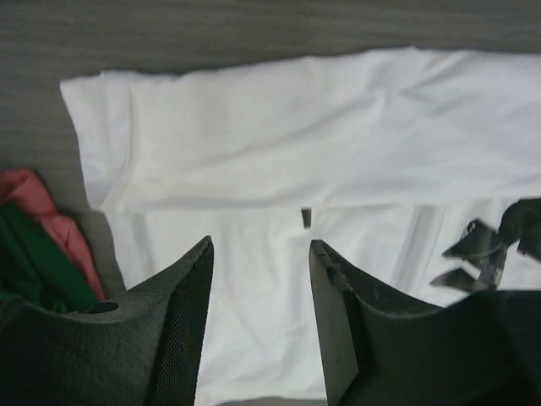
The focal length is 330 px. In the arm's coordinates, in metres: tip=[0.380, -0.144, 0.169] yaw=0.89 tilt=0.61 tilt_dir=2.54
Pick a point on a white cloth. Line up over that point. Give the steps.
White cloth: at (404, 144)
Going straight down, the gripper lands at: (275, 178)
Offset right in the image ≈ 0.111 m
Offset up in the image ≈ 0.032 m
Image right, in the arm's axes = (cos(yaw), sin(yaw)) = (cos(0.89), sin(0.89)) = (0.629, 0.777)
Image up, in the arm's axes = (-sin(yaw), cos(yaw)) = (-0.777, 0.629)
Move = offset right * image right + offset up * image up = 0.111 * (0.629, 0.777) + 0.032 * (-0.777, 0.629) = (0.045, 0.106) m
New position = tip + move = (0.380, -0.144) + (0.045, 0.106) = (0.425, -0.038) m
Length of the move = sqrt(0.045^2 + 0.106^2) = 0.115 m
Lined up before the move (within 0.02 m)? 0.115 >= 0.02, so no
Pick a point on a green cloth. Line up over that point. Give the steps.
Green cloth: at (38, 274)
Going straight down, the gripper lands at: (275, 178)
Offset right in the image ≈ -0.213 m
Offset up in the image ≈ -0.082 m
Image right, in the arm's axes = (cos(yaw), sin(yaw)) = (cos(0.89), sin(0.89)) = (0.629, 0.777)
Image up, in the arm's axes = (-sin(yaw), cos(yaw)) = (-0.777, 0.629)
Move = offset right * image right + offset up * image up = -0.213 * (0.629, 0.777) + (-0.082) * (-0.777, 0.629) = (-0.070, -0.217) m
New position = tip + move = (0.380, -0.144) + (-0.070, -0.217) = (0.310, -0.361) m
Length of the move = sqrt((-0.070)^2 + (-0.217)^2) = 0.228 m
Lined up before the move (within 0.02 m)? 0.228 >= 0.02, so no
